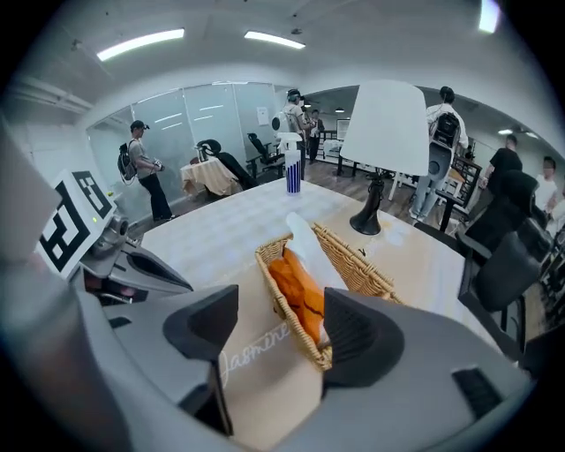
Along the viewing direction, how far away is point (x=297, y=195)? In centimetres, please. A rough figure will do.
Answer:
Around 55 centimetres
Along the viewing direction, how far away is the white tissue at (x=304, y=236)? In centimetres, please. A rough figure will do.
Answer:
Around 19 centimetres
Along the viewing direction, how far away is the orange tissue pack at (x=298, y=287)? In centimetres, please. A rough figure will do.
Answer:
Around 16 centimetres
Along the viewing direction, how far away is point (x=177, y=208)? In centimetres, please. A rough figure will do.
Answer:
Around 239 centimetres
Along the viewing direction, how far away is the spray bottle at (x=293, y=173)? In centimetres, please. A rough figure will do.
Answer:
Around 49 centimetres
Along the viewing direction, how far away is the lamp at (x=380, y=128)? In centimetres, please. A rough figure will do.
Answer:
Around 18 centimetres
